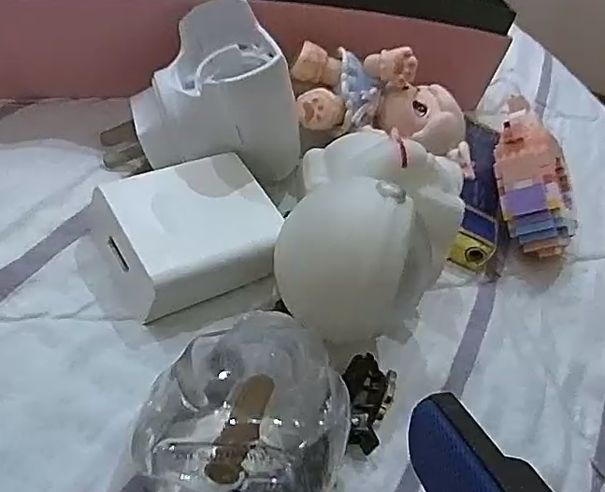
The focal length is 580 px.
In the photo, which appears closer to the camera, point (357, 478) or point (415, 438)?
point (415, 438)

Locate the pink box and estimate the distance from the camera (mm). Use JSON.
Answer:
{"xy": [31, 57], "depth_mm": 186}

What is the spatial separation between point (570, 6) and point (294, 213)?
1990mm

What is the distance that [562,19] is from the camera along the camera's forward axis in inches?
68.84

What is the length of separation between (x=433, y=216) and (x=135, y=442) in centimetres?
10.4

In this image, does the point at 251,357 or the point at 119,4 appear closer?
the point at 251,357

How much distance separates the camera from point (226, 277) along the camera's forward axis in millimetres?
164

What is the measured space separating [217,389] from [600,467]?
0.465 feet

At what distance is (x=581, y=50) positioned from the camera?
73.55 inches

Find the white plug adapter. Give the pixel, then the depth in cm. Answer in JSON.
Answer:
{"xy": [227, 94], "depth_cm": 17.2}

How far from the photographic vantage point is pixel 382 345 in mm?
180

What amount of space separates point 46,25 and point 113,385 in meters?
0.128

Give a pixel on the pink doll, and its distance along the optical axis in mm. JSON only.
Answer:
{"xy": [377, 94], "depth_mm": 216}

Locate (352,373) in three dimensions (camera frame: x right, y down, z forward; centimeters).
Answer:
(1.5, 3.6, 16.3)

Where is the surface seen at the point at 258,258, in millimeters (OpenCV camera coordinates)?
(-13, 4, 168)

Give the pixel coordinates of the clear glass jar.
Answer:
(246, 431)

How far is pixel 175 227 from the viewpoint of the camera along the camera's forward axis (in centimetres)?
15.8

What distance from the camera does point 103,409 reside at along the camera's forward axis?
13.7cm

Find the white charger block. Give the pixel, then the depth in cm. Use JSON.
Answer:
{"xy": [190, 235], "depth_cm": 15.9}

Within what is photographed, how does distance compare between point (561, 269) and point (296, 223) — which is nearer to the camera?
point (296, 223)

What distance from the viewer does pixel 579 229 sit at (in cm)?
25.3

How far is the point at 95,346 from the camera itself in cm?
14.7
